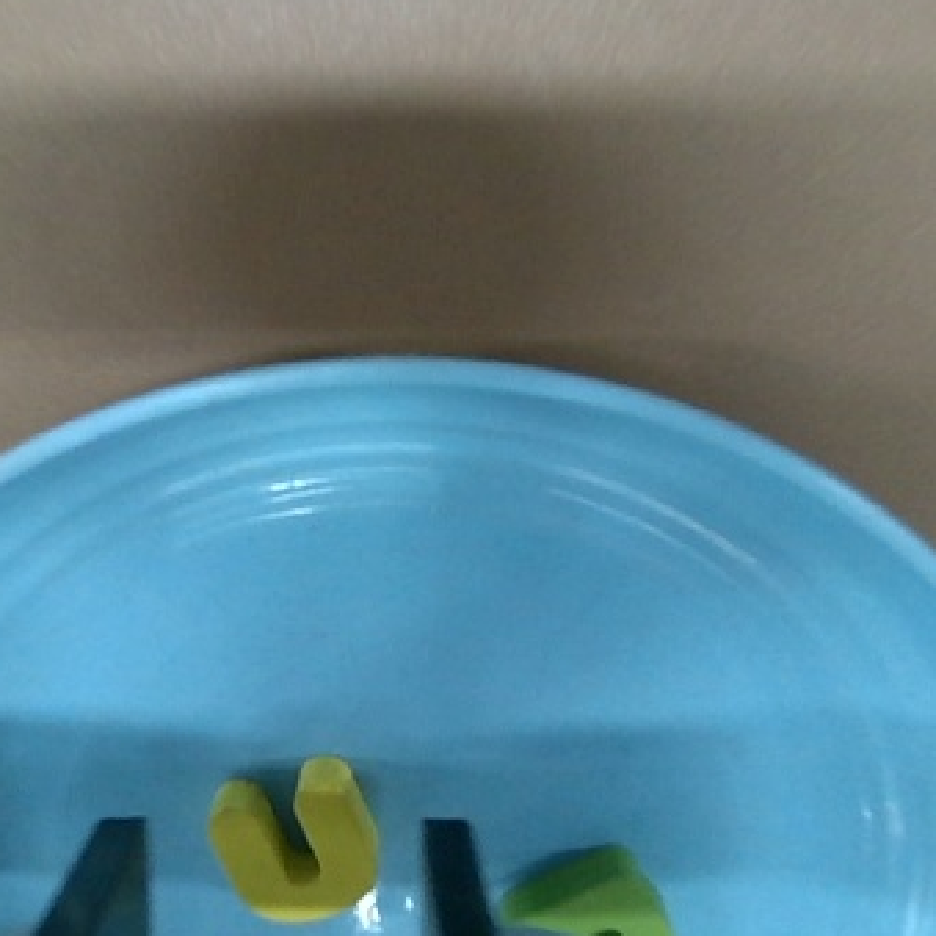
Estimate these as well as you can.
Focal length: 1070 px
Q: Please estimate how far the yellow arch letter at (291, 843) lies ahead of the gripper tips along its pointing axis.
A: 0.7 centimeters
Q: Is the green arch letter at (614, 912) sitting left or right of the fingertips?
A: Right
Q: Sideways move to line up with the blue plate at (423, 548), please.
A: Right by 2.1 centimeters
